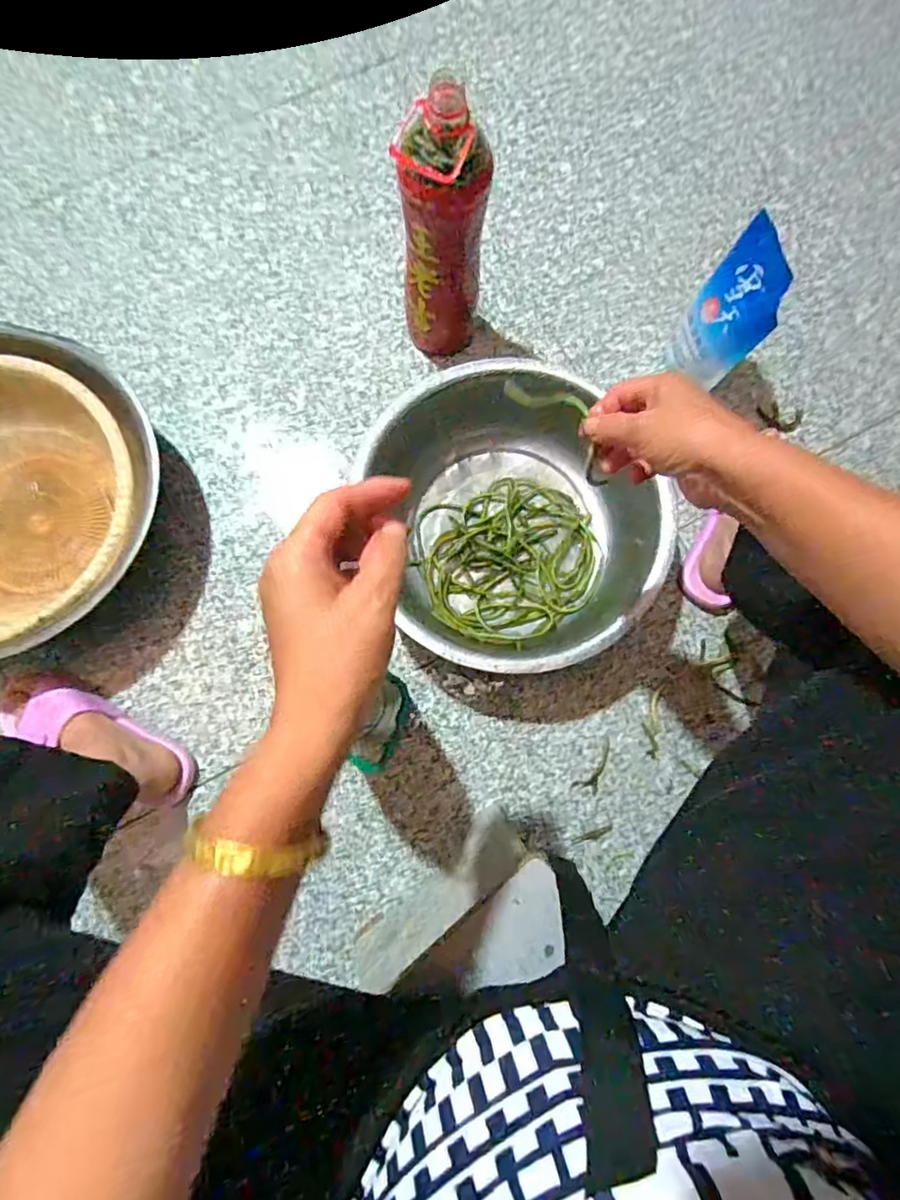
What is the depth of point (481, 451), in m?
0.617
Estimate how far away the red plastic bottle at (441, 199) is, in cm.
62.2
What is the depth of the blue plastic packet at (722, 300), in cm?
67.1
